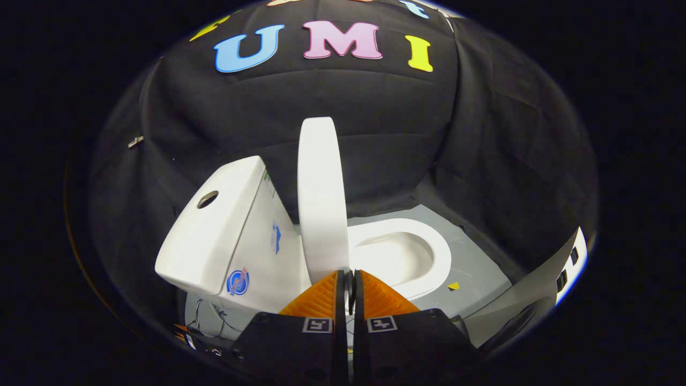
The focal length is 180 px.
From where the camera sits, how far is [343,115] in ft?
2.298

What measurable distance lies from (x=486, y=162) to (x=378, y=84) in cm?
74.7

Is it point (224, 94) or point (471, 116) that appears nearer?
point (224, 94)

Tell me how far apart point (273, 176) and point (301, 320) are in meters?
0.849

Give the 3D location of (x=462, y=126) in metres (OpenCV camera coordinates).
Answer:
(0.682, -0.506, 0.795)

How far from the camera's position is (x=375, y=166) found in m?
0.944

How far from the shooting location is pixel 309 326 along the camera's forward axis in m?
0.062

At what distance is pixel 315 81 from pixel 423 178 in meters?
0.975

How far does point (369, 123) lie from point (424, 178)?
2.120ft

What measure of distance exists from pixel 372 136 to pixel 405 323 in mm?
869

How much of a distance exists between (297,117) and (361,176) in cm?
49.9

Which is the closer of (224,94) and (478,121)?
(224,94)

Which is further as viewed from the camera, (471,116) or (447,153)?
(447,153)

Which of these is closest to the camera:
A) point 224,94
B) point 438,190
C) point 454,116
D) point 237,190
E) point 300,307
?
point 300,307

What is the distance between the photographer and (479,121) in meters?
0.682

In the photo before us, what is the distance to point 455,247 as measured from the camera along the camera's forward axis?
949 mm

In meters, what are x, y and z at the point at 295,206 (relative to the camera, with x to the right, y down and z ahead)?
(-0.305, 0.043, 0.992)

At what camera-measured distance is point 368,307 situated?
85 mm

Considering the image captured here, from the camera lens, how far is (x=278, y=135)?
2.248 feet

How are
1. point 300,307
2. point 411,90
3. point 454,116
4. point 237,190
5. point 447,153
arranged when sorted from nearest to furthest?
point 300,307 → point 237,190 → point 411,90 → point 454,116 → point 447,153

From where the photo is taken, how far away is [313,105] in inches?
25.02

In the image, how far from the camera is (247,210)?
246mm

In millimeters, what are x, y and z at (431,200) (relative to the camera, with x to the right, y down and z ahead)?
(613, 0, 1186)
